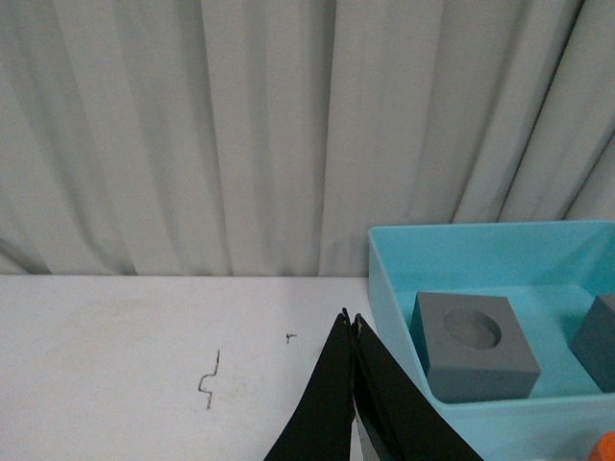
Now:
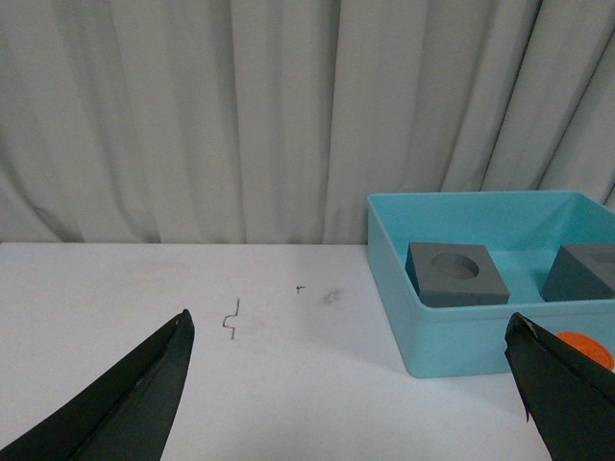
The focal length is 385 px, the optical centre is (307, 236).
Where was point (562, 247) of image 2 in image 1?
[598, 297]
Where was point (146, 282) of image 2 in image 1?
[115, 328]
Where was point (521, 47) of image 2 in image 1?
[556, 56]
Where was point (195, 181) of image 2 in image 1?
[170, 211]
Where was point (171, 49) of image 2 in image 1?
[130, 63]
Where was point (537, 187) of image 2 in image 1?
[566, 213]
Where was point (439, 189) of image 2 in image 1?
[452, 218]
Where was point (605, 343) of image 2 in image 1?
out of view
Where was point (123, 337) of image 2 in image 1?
[81, 405]
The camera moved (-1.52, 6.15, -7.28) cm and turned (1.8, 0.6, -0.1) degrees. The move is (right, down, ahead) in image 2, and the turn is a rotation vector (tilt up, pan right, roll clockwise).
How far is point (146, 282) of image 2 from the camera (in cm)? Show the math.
Match in image 1: (115, 328)
Lens distortion: small
Without the rotation = (115, 328) rotated by (-1.8, -0.6, 0.1) degrees = (108, 341)
Disparity in y = 341 - 282 = 59 px
Pixels from centre = 341 - 236 = 105 px
Depth = (focal length * move down - pixels from centre * move ahead) / disparity = (385 * 6.15 - 105 * (-7.28)) / 59 = (2367.75 - (-764.4)) / 59 = 3132.15 / 59 = 53.1 cm
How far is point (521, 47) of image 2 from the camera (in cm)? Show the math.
Match in image 1: (556, 56)
Lens distortion: small
Without the rotation = (556, 56) rotated by (-1.8, -0.6, 0.1) degrees = (547, 72)
Disparity in x = 547 - 521 = 26 px
Pixels from centre = 547 - 307 = 240 px
Depth = (focal length * move right - pixels from centre * move ahead) / disparity = (385 * (-1.52) - 240 * (-7.28)) / 26 = (-585.2 - (-1747.2)) / 26 = 1162 / 26 = 44.7 cm
